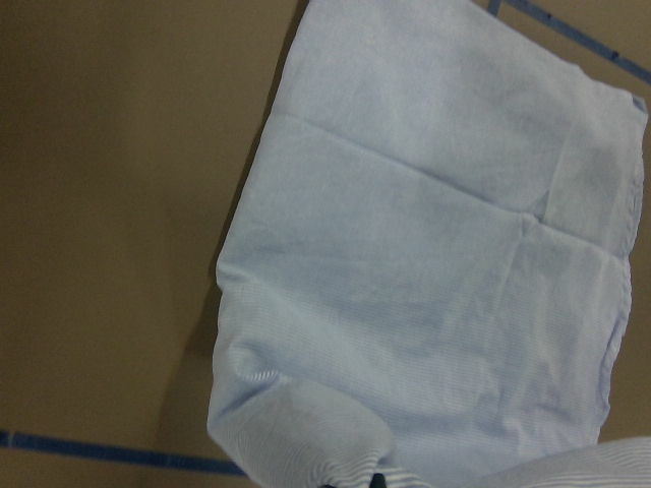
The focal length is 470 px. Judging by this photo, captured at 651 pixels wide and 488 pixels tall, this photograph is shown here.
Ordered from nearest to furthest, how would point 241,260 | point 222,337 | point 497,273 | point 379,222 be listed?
point 222,337
point 241,260
point 379,222
point 497,273

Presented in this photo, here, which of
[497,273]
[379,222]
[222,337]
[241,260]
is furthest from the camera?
[497,273]

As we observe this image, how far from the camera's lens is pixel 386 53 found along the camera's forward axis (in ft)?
1.08

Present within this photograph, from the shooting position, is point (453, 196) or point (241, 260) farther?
point (453, 196)

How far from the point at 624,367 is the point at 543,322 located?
11.3cm

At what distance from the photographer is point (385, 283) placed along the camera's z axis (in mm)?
340

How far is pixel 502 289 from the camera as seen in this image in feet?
1.23

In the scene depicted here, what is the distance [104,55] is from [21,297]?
154 mm

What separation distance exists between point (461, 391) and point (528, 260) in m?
0.12

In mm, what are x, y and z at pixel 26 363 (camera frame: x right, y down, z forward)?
(-179, 70, 282)

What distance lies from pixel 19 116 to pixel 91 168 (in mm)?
47

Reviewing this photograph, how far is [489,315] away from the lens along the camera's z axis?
0.37m

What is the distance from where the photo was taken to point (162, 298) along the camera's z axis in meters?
0.30

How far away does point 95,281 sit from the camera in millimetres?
288

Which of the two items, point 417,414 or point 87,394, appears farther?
point 417,414

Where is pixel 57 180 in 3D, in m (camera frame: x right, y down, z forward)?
(-0.159, -0.039, 0.280)

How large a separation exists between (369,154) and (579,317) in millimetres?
239

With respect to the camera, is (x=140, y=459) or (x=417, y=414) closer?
(x=140, y=459)

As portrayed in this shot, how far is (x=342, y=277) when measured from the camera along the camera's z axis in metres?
0.33

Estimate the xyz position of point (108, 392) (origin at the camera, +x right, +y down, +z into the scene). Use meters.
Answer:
(-0.137, 0.092, 0.297)

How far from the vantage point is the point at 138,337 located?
11.73 inches

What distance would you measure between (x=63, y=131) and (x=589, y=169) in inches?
15.54

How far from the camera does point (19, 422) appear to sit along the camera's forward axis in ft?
0.93
